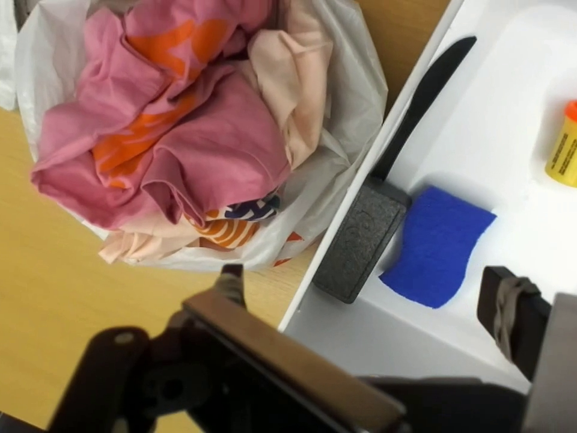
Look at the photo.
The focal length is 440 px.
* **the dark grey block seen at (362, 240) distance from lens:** 42.5 centimetres
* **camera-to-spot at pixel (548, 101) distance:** 36.2 centimetres
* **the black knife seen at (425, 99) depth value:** 39.3 centimetres
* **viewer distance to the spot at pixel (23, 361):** 73.8 centimetres
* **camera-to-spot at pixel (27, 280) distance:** 64.3 centimetres
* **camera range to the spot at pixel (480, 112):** 38.1 centimetres
